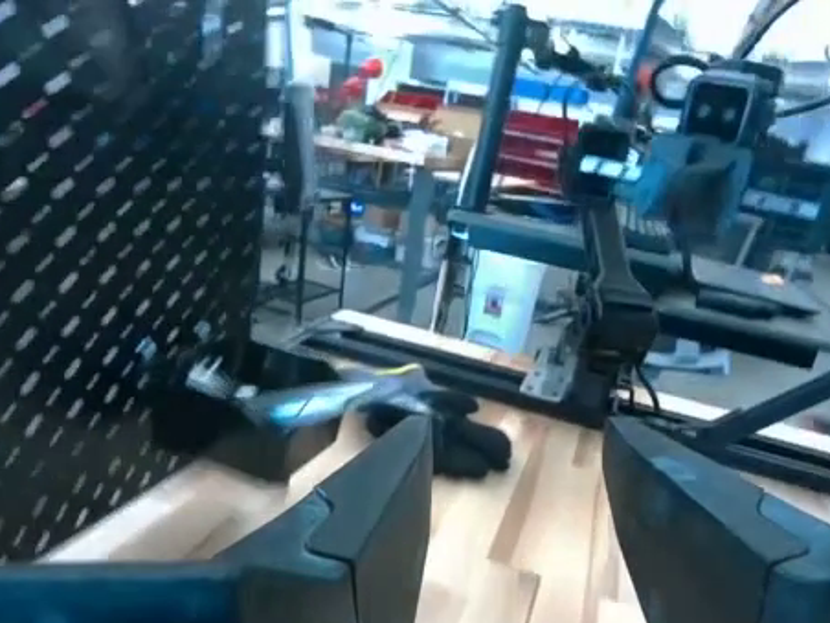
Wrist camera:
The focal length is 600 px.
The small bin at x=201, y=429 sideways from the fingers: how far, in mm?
Left: 176 millimeters

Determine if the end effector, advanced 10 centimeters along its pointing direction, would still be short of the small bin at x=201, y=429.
Yep

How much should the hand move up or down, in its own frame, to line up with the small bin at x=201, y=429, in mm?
Down: 125 millimeters

